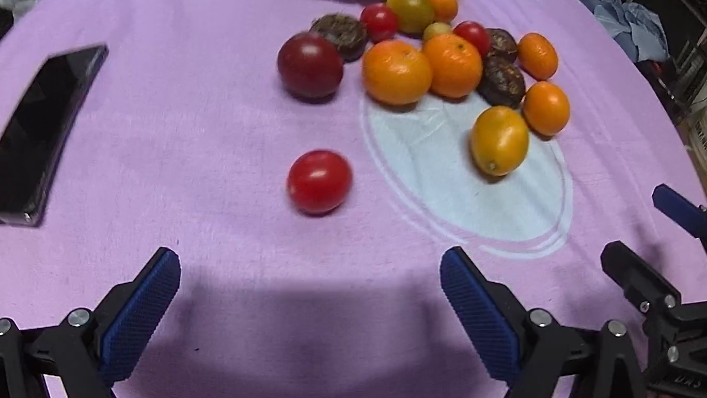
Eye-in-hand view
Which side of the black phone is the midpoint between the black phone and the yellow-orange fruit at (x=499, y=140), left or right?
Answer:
Right
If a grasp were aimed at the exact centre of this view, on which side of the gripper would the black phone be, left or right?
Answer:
Left
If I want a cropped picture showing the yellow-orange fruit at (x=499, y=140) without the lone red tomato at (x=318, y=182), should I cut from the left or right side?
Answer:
Left
